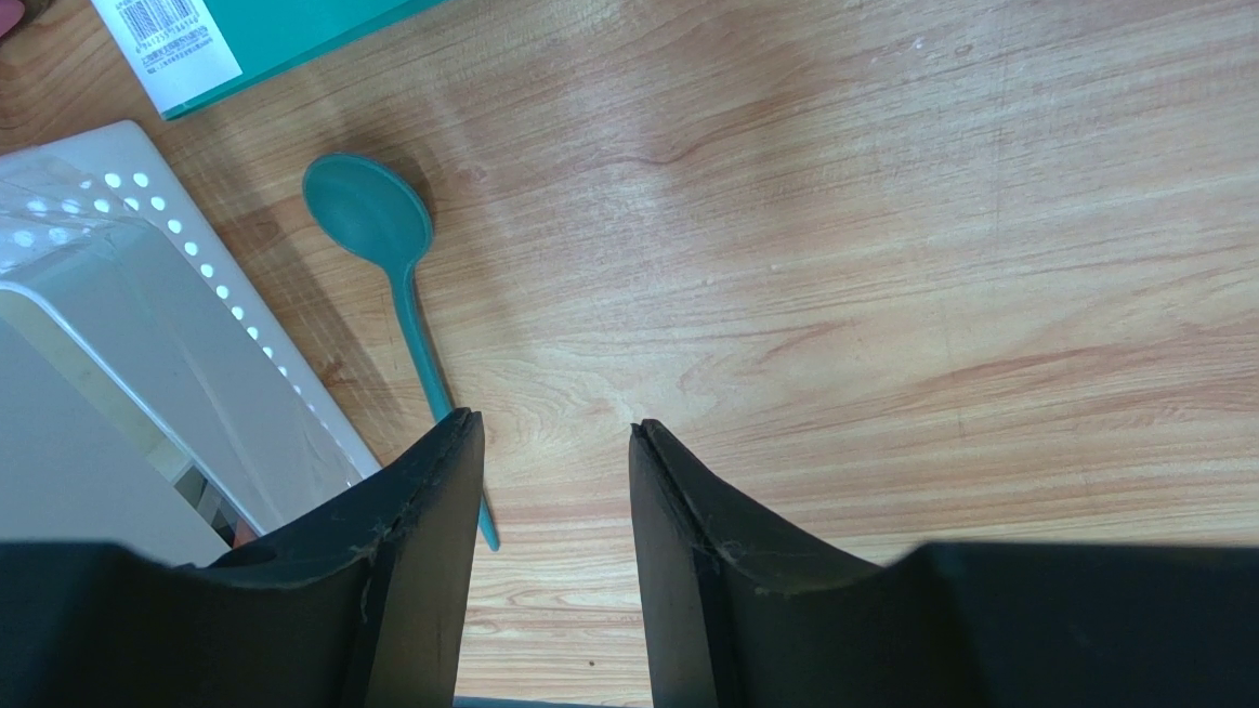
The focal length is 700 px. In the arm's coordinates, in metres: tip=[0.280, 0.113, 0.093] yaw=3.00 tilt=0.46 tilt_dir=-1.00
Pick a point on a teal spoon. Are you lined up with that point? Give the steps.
Teal spoon: pixel (369, 223)
Going straight down, the gripper lands at: (637, 270)
Gap right in the picture ≈ -0.085 m
Gap up in the picture ≈ 0.011 m
Picture right, in the arm's axes = (cos(yaw), sin(yaw)) = (cos(3.00), sin(3.00)) = (-0.990, 0.141)
Picture up, in the arm's axes = (-sin(yaw), cos(yaw)) = (-0.141, -0.990)
Move = gap right × picture right + gap up × picture up = -0.085 × (-0.990, 0.141) + 0.011 × (-0.141, -0.990) = (0.083, -0.023) m
Target = tip + move = (0.280, 0.113) + (0.083, -0.023) = (0.363, 0.090) m
Distance to move = √(0.083² + (-0.023)²) = 0.086 m
Lined up (within 0.02 m)? 0.086 ≥ 0.02, so no
